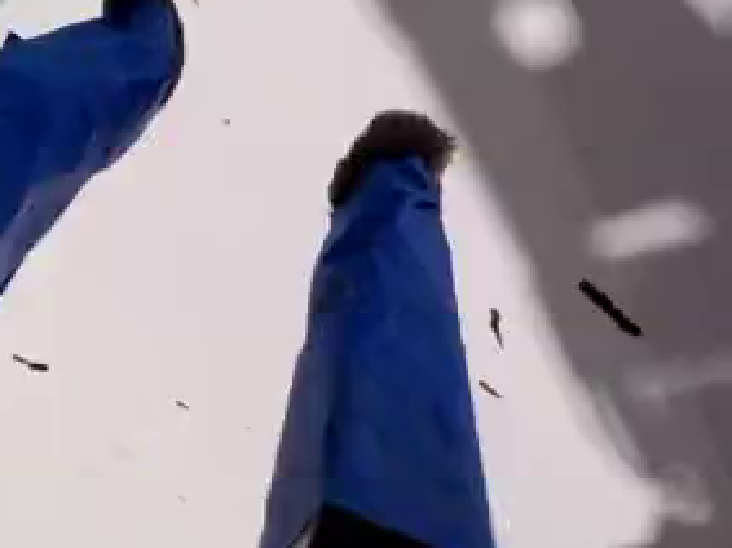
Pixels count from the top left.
- Could you estimate how far point (x=329, y=143) is from the camera? No need to be exact. Tell me briefly.
- Its depth is about 24 cm.
- Estimate the distance that separates point (x=329, y=143) and point (x=614, y=102). No need to be exact. Tell me briefly.
- 6 cm
- Measure the straight-line distance from point (x=632, y=112) to point (x=673, y=314). No need to be exact. Tell me briefly.
- Roughly 4 cm.
- What depth would a depth sensor at the camera report for point (x=673, y=314)? No need to be exact. Tell me briefly.
- The depth is 23 cm.
